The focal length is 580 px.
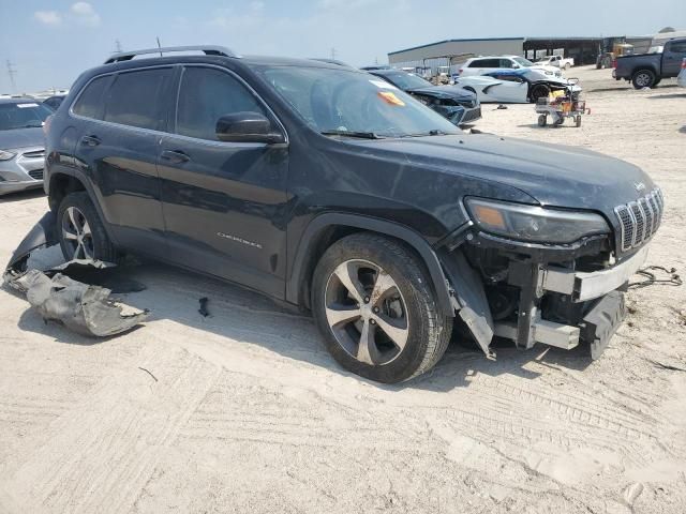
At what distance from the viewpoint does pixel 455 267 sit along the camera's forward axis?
9.64 feet

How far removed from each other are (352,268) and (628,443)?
1621 mm

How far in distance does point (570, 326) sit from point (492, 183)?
0.90 metres

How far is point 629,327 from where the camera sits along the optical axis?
389 cm

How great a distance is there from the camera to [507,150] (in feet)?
11.2

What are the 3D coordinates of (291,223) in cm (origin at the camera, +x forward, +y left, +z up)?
(341, 31, 20)

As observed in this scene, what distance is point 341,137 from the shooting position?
3.44 metres

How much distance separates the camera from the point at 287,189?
3.40m

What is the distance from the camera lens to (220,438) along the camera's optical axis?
2881 mm

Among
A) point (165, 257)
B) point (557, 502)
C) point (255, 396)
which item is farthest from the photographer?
point (165, 257)

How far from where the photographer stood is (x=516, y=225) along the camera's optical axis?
2.71 meters

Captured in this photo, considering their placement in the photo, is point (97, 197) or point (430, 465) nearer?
point (430, 465)

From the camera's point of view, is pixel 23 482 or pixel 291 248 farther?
pixel 291 248

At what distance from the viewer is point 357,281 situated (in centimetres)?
324

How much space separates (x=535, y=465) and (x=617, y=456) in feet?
1.30

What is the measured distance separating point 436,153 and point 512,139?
1.11 m

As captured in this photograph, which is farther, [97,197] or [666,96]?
[666,96]

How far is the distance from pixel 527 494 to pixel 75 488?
1.99 meters

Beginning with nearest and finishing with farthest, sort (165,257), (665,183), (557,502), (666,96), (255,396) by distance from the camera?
(557,502)
(255,396)
(165,257)
(665,183)
(666,96)

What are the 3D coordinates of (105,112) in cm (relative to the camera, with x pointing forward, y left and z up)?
(479, 198, 120)

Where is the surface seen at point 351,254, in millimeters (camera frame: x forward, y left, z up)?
(3186, -45, 15)

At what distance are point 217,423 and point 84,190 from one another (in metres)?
3.11

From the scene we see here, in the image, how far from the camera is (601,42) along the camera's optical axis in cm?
7038
